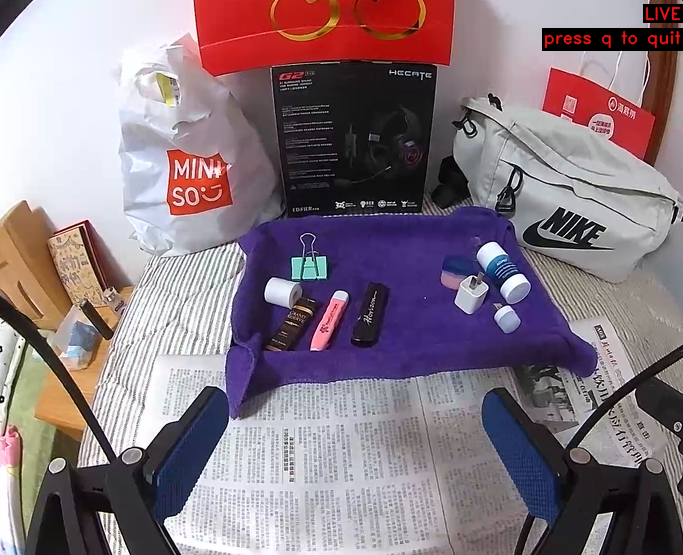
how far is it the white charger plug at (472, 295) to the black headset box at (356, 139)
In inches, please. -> 9.9
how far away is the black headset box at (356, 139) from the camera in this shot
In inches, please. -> 15.2
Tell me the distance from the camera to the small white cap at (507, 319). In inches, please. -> 11.2
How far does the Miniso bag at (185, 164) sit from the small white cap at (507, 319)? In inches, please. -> 15.9
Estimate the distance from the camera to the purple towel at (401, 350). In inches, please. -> 9.9
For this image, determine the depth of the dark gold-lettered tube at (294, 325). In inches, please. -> 11.9
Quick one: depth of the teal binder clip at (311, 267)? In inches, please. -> 14.2
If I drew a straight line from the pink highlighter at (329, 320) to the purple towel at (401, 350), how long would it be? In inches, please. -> 3.3
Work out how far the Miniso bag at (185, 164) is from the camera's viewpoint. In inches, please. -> 12.7
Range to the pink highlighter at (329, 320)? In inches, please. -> 11.9
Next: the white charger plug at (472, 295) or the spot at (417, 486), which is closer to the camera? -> spot at (417, 486)
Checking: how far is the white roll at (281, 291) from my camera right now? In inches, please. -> 12.5
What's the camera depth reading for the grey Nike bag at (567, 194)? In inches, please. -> 12.7
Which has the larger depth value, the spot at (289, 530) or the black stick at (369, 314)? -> black stick at (369, 314)
